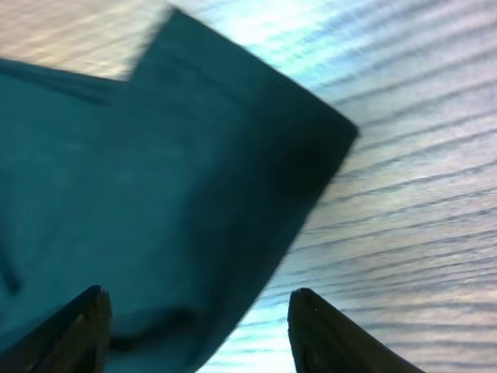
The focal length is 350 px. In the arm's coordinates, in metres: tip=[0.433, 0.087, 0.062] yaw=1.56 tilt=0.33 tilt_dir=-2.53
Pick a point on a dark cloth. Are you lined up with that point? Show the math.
Dark cloth: at (95, 170)
Where the gripper would land: (228, 229)
Offset right in the image ≈ -0.067 m
Offset up in the image ≈ 0.025 m
Image right, in the arm's axes = (cos(yaw), sin(yaw)) = (cos(1.56), sin(1.56)) = (0.011, 1.000)
Image up, in the arm's axes = (-sin(yaw), cos(yaw)) = (-1.000, 0.011)
Move = offset right · image right + offset up · image up = -0.067 · (0.011, 1.000) + 0.025 · (-1.000, 0.011) = (-0.026, -0.067) m
New position = tip + move = (0.433, 0.087) + (-0.026, -0.067) = (0.407, 0.020) m
Distance to move = √((-0.026)² + (-0.067)²) = 0.072 m
Lined up (within 0.02 m)? 0.072 ≥ 0.02, so no
